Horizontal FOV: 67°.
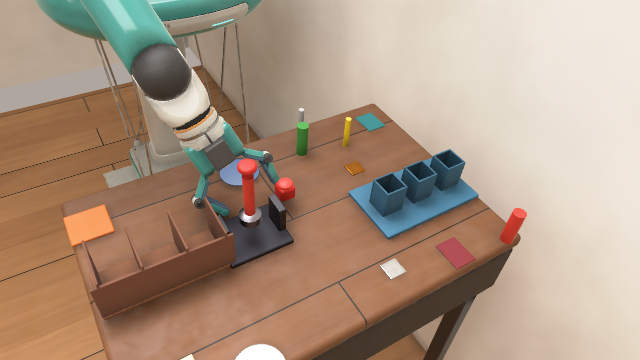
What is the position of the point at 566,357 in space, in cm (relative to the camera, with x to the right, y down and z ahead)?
(49.3, 35.5, 96.4)

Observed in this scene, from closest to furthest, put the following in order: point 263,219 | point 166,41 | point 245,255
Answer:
point 166,41
point 245,255
point 263,219

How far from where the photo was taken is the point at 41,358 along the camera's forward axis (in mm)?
1369

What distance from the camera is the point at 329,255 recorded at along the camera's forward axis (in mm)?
699

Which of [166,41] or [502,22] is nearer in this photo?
[166,41]

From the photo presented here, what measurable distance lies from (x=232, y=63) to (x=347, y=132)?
1394 millimetres

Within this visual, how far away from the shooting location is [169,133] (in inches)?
62.33

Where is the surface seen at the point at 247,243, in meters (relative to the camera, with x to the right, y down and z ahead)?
(-0.105, 0.092, 0.696)

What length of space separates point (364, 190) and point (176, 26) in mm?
549

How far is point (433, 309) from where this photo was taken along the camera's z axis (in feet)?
2.429

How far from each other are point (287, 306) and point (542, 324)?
628 millimetres

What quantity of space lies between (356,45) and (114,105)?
4.701ft

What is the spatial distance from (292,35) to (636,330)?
1.186 m

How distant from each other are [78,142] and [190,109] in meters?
1.626

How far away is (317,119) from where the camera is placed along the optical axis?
1572mm

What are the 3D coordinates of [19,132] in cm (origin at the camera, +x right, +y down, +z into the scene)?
(-127.7, -20.2, 205.1)

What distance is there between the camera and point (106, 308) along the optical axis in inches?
23.25

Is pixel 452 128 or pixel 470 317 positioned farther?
pixel 470 317

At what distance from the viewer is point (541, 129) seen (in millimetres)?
837

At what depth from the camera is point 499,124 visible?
91.5cm

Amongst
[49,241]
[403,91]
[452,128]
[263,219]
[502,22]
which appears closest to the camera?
[263,219]

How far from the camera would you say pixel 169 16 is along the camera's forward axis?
0.989 metres

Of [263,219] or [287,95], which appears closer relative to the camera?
[263,219]
